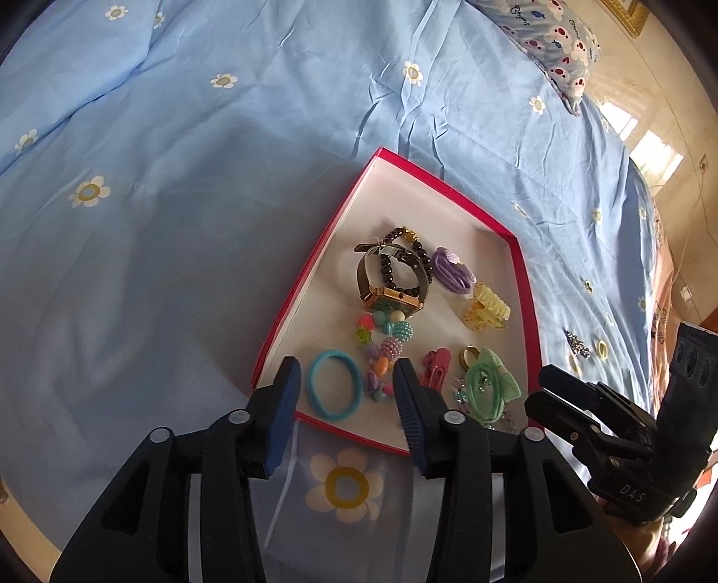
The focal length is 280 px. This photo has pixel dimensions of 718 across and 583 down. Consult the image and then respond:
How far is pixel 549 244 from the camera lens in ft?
1.328

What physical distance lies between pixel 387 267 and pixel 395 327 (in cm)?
5.7

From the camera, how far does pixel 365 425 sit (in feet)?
0.468

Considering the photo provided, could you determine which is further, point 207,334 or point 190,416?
point 207,334

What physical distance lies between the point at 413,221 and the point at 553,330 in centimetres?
23.4

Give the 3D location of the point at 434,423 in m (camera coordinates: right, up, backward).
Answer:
(0.027, -0.039, -0.074)

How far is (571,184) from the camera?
0.464 metres

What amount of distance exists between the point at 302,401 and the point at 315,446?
26 mm

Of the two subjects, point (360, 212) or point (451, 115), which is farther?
point (451, 115)

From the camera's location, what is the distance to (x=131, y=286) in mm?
153

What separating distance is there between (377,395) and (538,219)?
52.2 centimetres

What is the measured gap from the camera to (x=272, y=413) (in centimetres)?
7.9

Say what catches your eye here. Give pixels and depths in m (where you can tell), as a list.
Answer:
- colourful bead string (382, 350)
- blue hair tie (334, 384)
- red tray (287, 309): 0.137 m
- purple hair tie (451, 268)
- patterned pillow (552, 32)
- gold watch (390, 287)

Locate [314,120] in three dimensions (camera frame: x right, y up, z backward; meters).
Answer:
(-0.047, 0.263, -0.357)

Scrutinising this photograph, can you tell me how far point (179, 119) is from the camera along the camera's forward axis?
10.10 inches

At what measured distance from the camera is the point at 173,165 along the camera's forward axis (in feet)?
0.706

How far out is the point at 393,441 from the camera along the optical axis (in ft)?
0.468

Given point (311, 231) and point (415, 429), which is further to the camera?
point (311, 231)
